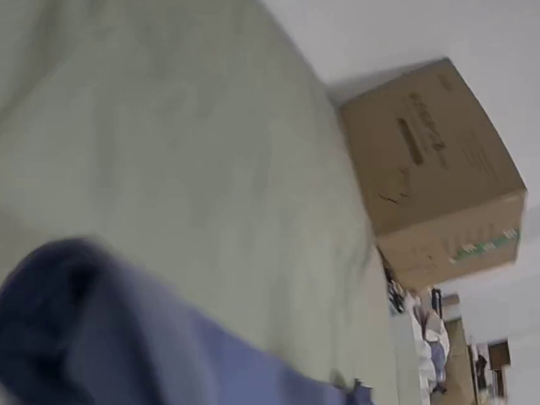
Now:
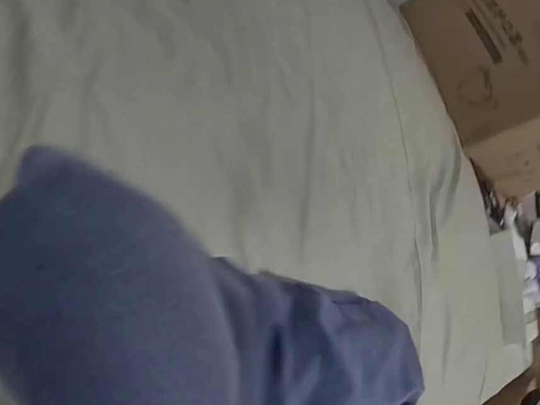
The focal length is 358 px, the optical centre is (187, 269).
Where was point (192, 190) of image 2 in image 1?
[165, 195]
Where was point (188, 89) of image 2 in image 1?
[173, 112]
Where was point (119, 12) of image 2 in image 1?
[130, 28]
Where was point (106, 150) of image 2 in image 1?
[101, 133]
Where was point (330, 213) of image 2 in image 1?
[270, 255]
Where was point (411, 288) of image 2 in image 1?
[328, 343]
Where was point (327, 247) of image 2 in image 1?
[266, 283]
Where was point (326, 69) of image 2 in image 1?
[277, 138]
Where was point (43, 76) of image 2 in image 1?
[61, 50]
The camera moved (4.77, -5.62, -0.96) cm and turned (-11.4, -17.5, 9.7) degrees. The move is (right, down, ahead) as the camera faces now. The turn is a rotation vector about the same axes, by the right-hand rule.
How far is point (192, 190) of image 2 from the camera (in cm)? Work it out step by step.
Same point in image 1: (165, 195)
Lens distortion: small
Corrected for the turn = (165, 195) rotated by (11.4, 17.5, -9.7) degrees = (258, 109)
Disparity in y = 109 - 190 = -81 px
Pixels from centre = 109 - 269 = -160 px
Depth = (focal length * move down - pixels from centre * move ahead) / disparity = (358 * (-5.62) - (-160) * (-0.96)) / (-81) = (-2011.96 - 153.6) / (-81) = -2165.56 / (-81) = 26.7 cm
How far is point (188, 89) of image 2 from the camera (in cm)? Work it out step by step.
Same point in image 1: (173, 112)
Lens distortion: too large to triangulate
Estimated depth ≈ 28.8 cm
